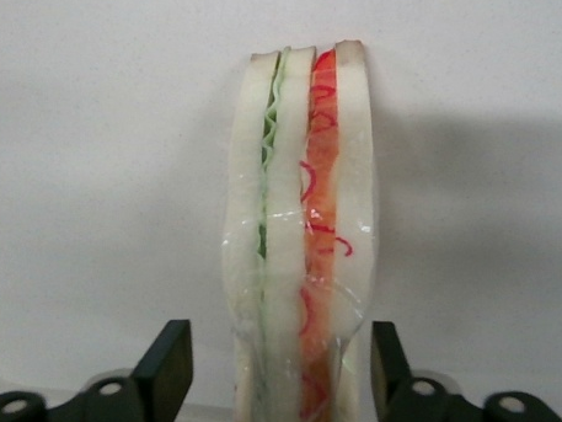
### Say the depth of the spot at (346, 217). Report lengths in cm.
15.0 cm

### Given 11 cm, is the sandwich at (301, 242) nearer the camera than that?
nope

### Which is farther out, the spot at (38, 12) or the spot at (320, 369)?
the spot at (38, 12)

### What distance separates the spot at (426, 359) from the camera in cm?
23.4 cm

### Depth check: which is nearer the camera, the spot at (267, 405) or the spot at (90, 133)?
the spot at (267, 405)

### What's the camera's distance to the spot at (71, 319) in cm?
25.9 cm

